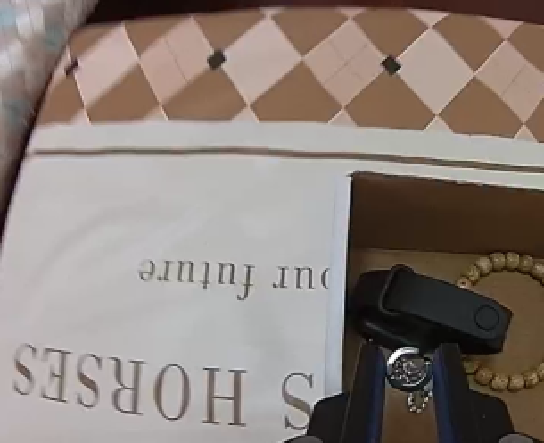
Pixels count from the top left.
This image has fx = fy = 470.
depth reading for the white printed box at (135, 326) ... 24.3cm
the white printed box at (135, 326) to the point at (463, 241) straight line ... 18.2cm
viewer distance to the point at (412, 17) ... 31.9cm
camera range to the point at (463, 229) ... 21.4cm
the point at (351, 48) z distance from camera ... 30.8cm
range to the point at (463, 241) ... 22.6cm
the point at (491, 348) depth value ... 17.4cm
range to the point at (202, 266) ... 25.2cm
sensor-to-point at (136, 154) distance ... 28.8cm
